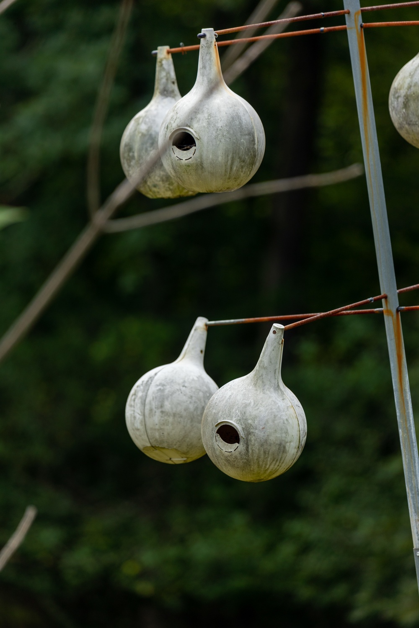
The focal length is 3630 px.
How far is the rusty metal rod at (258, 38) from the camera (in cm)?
674.1
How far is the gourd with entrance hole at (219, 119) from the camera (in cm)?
689.2
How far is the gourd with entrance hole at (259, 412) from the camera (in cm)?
683.5
